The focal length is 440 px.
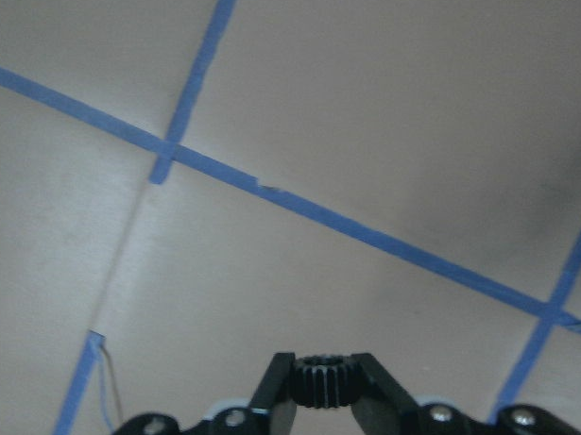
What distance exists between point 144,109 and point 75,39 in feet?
0.179

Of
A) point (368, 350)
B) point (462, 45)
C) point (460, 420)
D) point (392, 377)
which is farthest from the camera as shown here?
point (368, 350)

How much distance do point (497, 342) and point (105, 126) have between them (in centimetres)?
25.9

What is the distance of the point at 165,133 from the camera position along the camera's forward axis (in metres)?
0.250

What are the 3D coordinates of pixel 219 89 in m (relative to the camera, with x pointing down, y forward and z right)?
(-0.072, 0.246, -0.040)

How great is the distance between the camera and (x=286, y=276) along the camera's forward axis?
257 mm

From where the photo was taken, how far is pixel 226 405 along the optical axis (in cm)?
26.4

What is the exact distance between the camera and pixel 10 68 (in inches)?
9.79

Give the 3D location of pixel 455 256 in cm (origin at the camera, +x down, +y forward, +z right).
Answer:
(2.2, 25.3, 9.5)

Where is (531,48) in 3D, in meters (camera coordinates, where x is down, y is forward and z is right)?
(-0.092, 0.239, 0.131)

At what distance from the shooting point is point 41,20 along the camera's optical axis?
0.245 m

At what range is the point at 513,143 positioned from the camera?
0.245 meters

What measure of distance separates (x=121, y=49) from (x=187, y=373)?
192mm

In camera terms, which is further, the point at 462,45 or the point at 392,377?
the point at 462,45

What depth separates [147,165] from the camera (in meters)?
0.252

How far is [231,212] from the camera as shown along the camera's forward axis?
0.254 m

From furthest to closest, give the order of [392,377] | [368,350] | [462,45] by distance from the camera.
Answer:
1. [368,350]
2. [462,45]
3. [392,377]

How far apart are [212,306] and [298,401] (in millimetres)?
138

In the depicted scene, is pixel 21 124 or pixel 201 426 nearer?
pixel 201 426

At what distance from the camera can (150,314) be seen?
0.262 meters

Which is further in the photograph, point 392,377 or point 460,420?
point 392,377

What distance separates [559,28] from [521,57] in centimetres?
2.5

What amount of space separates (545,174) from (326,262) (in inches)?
5.22
